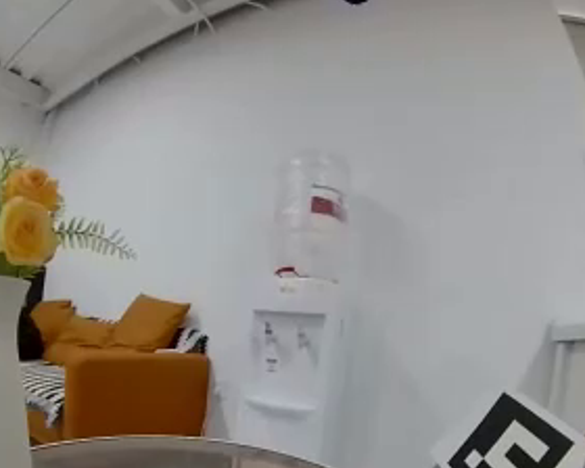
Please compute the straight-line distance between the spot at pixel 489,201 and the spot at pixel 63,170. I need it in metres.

3.182 metres

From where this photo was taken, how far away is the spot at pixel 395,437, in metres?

0.974 metres

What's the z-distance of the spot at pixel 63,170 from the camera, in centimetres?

260.3 centimetres

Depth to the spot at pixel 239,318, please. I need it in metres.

1.394 metres

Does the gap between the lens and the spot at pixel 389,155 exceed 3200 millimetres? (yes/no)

no

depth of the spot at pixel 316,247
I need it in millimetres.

1093 millimetres

